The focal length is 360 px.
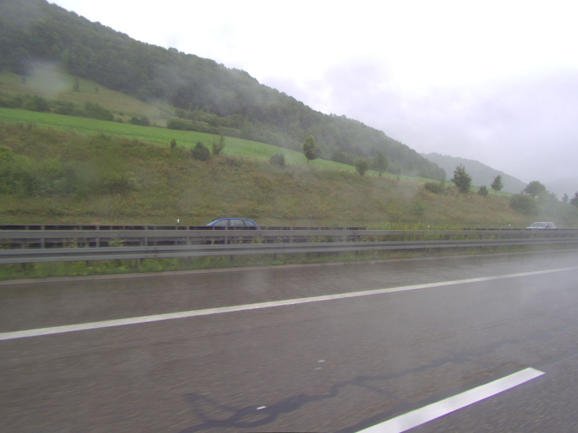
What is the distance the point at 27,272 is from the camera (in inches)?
329

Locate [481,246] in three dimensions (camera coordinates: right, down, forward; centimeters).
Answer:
(983, 147, 1827)

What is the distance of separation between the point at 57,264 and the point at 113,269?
53.1 inches

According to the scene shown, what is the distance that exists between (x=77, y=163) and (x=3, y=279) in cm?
2686

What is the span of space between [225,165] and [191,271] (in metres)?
36.5

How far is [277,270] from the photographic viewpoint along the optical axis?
11.7m

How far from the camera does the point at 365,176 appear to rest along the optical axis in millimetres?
60728

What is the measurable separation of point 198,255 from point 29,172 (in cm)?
2611

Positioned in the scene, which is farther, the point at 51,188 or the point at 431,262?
the point at 51,188

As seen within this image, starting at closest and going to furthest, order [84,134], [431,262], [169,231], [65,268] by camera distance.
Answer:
[65,268]
[169,231]
[431,262]
[84,134]

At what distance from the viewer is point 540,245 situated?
20.8m

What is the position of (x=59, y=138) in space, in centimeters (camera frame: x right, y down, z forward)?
(-2518, -827, 3888)

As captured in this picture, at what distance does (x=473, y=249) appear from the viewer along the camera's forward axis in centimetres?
1728

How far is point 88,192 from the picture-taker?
31.0m

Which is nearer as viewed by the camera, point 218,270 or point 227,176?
point 218,270

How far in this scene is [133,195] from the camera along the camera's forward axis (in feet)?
108

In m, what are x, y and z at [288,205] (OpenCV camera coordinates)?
(-0.03, -1.14, 39.93)

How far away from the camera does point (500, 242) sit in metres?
19.9

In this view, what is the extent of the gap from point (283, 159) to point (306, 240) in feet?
137

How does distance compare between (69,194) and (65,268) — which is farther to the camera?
(69,194)

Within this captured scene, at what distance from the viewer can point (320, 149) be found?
187 feet

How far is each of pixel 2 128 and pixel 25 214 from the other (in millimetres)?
17428

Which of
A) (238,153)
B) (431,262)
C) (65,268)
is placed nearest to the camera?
(65,268)
